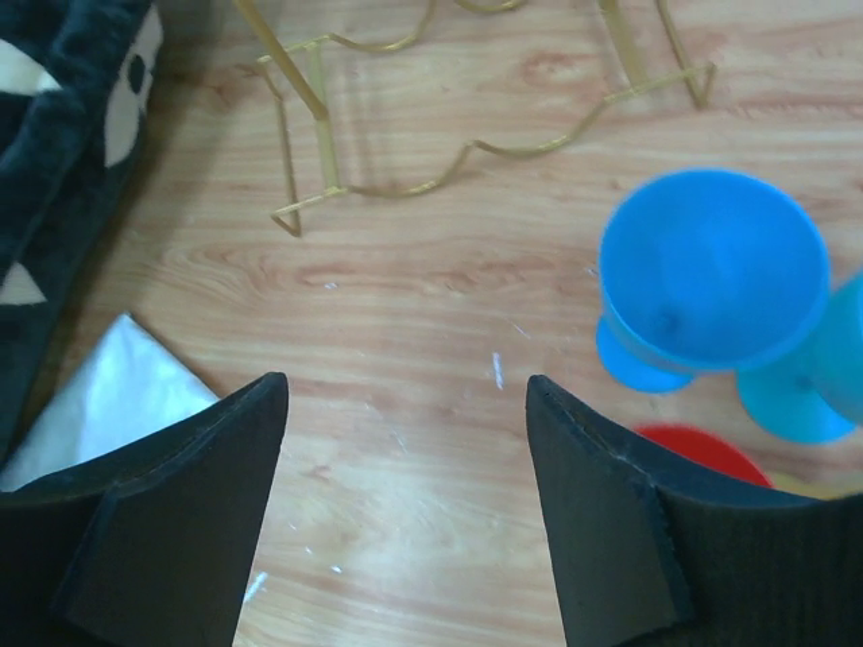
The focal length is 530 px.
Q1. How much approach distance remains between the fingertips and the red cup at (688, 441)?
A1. 0.012 meters

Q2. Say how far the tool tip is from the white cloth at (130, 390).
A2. 0.392 meters

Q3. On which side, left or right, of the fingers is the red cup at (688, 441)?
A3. right

